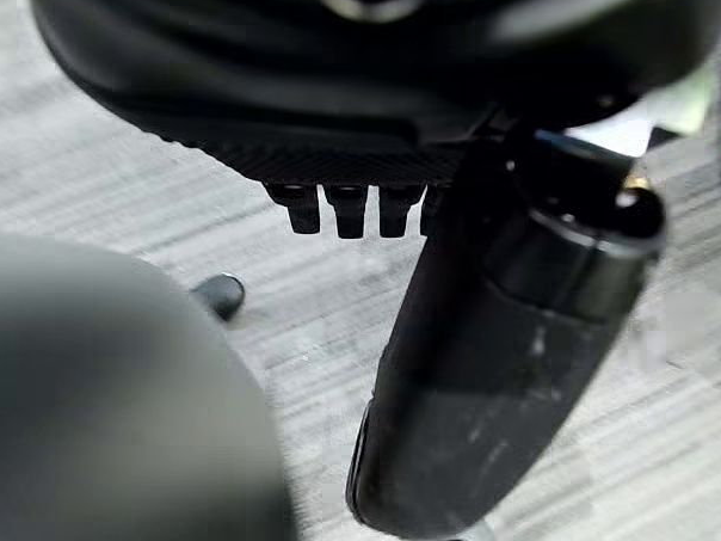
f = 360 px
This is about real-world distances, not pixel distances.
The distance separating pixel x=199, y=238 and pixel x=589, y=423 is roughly 73.9 centimetres.
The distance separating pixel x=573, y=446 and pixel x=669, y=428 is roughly 20.3 centimetres.
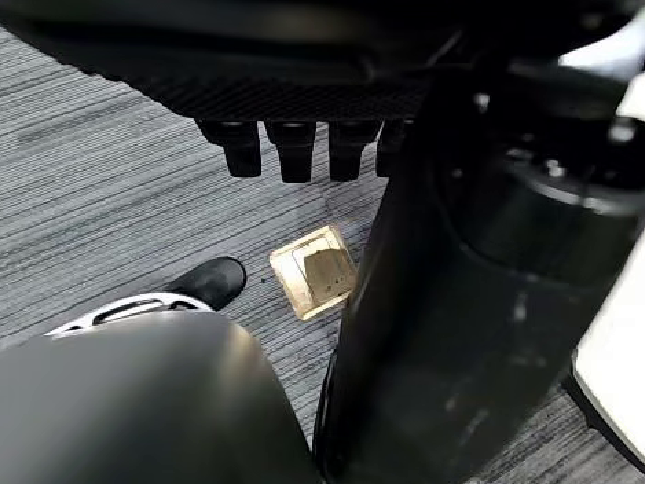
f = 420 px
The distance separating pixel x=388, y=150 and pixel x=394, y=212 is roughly 7.7 centimetres.
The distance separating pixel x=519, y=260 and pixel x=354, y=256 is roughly 58.1 centimetres.
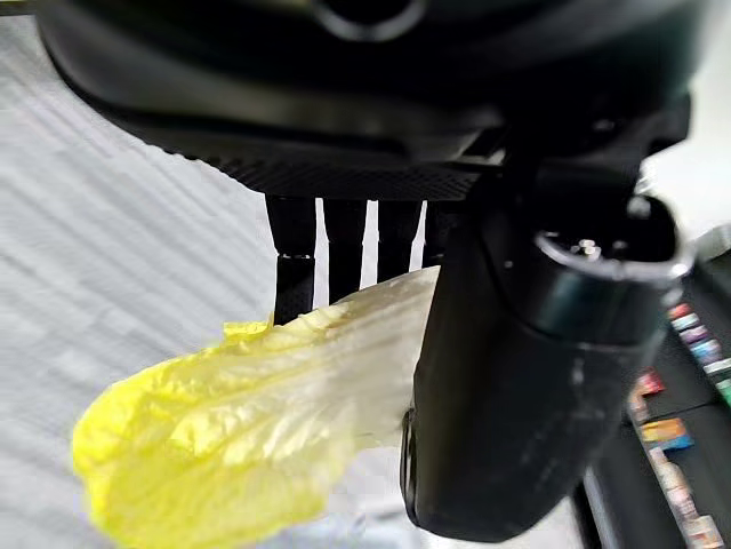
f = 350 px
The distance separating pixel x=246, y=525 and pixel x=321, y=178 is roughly 11.7 centimetres.
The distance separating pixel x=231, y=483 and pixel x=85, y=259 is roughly 85.9 centimetres.
